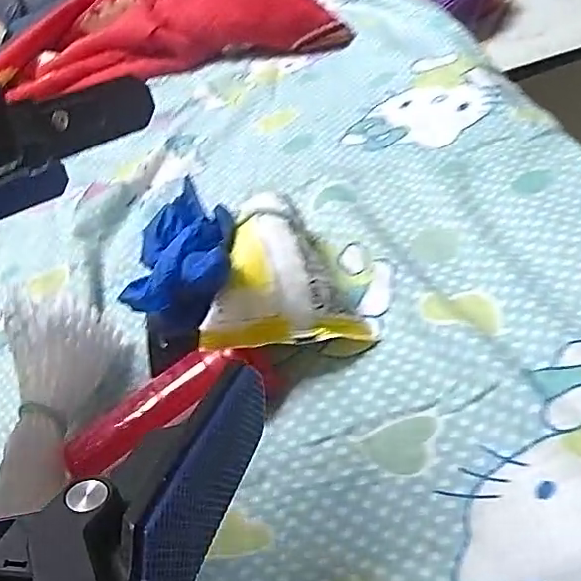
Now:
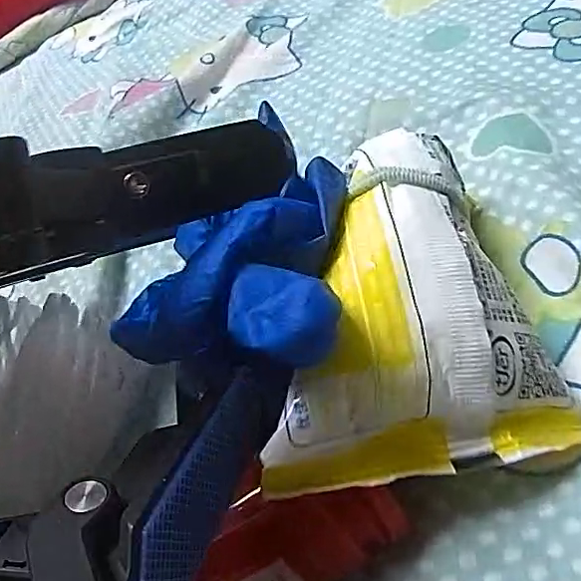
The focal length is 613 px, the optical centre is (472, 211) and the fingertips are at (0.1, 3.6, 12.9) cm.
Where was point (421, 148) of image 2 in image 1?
[277, 199]
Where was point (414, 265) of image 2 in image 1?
[270, 247]
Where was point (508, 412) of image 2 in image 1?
[322, 318]
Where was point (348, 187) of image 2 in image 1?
[237, 220]
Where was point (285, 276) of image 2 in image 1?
[206, 254]
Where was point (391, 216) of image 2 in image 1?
[259, 228]
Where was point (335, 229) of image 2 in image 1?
[230, 237]
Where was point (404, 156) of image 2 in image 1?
[267, 203]
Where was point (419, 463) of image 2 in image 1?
[276, 337]
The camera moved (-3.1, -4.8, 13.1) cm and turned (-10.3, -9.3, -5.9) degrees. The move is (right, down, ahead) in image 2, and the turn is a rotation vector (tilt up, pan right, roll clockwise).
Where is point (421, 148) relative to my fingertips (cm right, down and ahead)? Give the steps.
In image 1: (277, 199)
Lens distortion: small
With the camera's turn undone = (277, 199) rotated by (10.3, 9.3, 5.9) degrees = (387, 75)
Shift in y = 75 - 148 = -73 px
Pixels from centre = 75 - 211 = -136 px
Depth = (focal length × move down - pixels from centre × move ahead) / shift = (613 × (-4.8) - (-136) × 13.1) / (-73) = (-2942.4 - (-1781.6)) / (-73) = -1160.8 / (-73) = 15.9 cm
Right of the camera = (x - centre x) × depth / focal length = (421 - 472) × 15.9 / 613 = -1.3 cm
Down from the camera = (y - centre y) × depth / focal length = (148 - 211) × 15.9 / 613 = -1.6 cm
From the fingertips = (right, down, depth) - fingertips = (-1.3, -1.6, 15.9) - (0.1, 3.6, 12.9) = (-1.4, -5.2, 3.0) cm
Is that point where the fingertips would close? no
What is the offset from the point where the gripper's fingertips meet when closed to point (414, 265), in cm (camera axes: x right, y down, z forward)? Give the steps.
In image 1: (270, 247)
Lens distortion: small
With the camera's turn undone = (270, 247) rotated by (10.3, 9.3, 5.9) degrees = (378, 122)
Shift in y = 122 - 265 = -143 px
Pixels from centre = 122 - 211 = -89 px
Depth = (focal length × move down - pixels from centre × move ahead) / shift = (613 × (-4.8) - (-89) × 13.1) / (-143) = (-2942.4 - (-1165.9)) / (-143) = -1776.5 / (-143) = 12.4 cm
Right of the camera = (x - centre x) × depth / focal length = (414 - 472) × 12.4 / 613 = -1.2 cm
Down from the camera = (y - centre y) × depth / focal length = (265 - 211) × 12.4 / 613 = 1.1 cm
From the fingertips = (right, down, depth) - fingertips = (-1.2, 1.1, 12.4) - (0.1, 3.6, 12.9) = (-1.3, -2.5, -0.5) cm
Is that point where the fingertips would close? no
